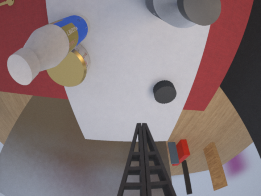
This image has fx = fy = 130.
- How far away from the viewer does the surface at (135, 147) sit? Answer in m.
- Close to 0.580 meters.
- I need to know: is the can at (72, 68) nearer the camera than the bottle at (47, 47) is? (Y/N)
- N
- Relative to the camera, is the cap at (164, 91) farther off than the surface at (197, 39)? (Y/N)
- Y
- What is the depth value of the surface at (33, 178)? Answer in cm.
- The camera is 37.4 centimeters from the surface at (33, 178).
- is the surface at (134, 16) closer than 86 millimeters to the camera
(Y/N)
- N
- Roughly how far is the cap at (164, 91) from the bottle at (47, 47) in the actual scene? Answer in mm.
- Straight line: 217 millimeters.
